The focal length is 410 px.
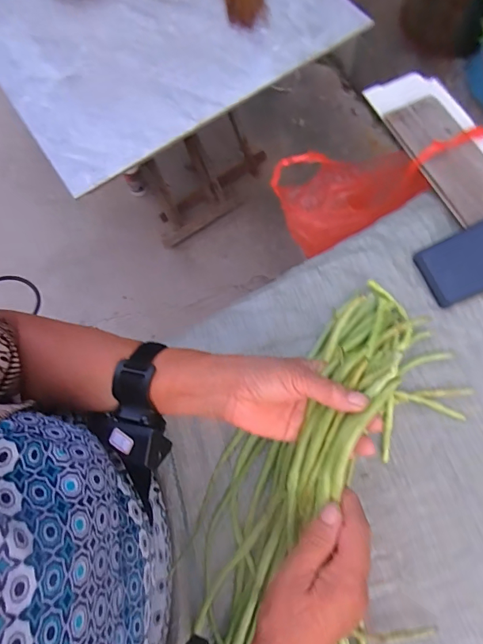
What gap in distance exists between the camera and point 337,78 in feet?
4.926

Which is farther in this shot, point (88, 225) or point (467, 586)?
point (88, 225)

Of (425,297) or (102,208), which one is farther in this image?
(102,208)

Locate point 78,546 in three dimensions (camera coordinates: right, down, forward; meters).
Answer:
(-0.095, 0.131, 0.237)

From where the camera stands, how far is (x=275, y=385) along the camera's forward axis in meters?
0.336

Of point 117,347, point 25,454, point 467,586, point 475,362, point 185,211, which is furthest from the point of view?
point 185,211

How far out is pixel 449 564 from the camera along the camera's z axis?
0.424 metres

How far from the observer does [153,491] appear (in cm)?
41.5

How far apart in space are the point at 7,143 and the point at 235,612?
5.505ft

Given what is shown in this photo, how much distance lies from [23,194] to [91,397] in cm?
156.2

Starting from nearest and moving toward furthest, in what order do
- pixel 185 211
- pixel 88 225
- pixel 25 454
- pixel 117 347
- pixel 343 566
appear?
pixel 25 454 → pixel 343 566 → pixel 117 347 → pixel 185 211 → pixel 88 225

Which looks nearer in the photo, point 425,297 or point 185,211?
point 425,297

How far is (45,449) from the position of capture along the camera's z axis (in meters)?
0.253

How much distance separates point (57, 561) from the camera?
222 mm

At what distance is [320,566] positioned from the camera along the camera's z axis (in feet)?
1.018

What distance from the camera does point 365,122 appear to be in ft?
5.008

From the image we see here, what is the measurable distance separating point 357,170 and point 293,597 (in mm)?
705

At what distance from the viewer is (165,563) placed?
38.3 cm

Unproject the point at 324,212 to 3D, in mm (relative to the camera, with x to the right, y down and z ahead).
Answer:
(146, -193, 724)

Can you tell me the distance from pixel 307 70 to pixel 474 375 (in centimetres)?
138.5

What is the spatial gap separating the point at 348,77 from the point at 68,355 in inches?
63.53

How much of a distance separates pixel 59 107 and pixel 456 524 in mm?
1065

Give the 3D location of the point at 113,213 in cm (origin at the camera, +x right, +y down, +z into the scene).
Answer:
(-45.4, -38.5, 143.6)
